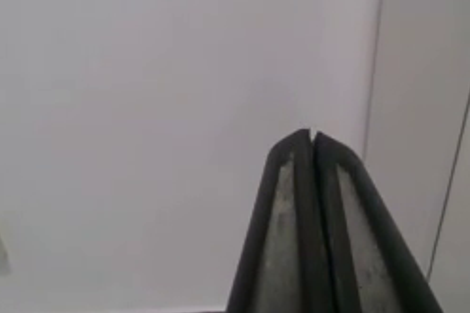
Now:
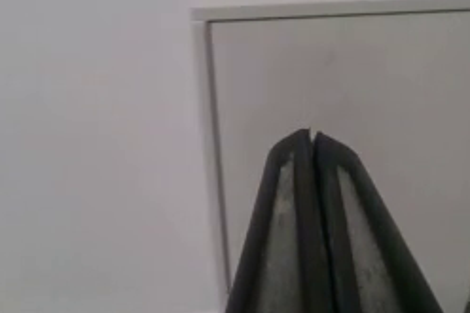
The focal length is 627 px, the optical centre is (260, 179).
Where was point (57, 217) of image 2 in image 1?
[197, 202]
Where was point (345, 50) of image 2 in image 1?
out of view
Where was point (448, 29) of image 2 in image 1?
out of view
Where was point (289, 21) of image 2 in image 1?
out of view
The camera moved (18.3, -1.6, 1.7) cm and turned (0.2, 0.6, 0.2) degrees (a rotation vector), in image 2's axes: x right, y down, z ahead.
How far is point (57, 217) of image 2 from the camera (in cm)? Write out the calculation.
Same point in image 1: (197, 202)
Lens distortion: small
With the camera's turn undone = (197, 202) rotated by (-0.2, -0.6, -0.2) degrees = (190, 204)
Disparity in x = 190 - 57 = 133 px
Pixels from centre = 190 - 260 = -70 px
Depth = (focal length · move right - pixels from centre · move ahead) / disparity = (627 · 18.3 - (-70) · 1.7) / 133 = (11474.1 - (-119)) / 133 = 11593.1 / 133 = 87.2 cm
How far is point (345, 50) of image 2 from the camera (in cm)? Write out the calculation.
Same point in image 1: out of view, so can't triangulate
Depth by eye ≈ 41.6 cm
